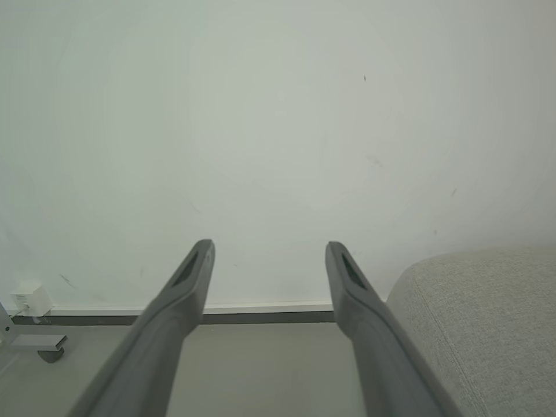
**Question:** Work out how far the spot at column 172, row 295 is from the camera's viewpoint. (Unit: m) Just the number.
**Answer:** 0.08

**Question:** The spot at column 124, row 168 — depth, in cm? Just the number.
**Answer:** 67

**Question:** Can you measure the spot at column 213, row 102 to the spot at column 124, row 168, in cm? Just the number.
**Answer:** 27

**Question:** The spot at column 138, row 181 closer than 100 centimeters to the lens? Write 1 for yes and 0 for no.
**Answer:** 1

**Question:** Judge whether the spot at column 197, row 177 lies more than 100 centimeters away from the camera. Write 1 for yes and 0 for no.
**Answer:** 0

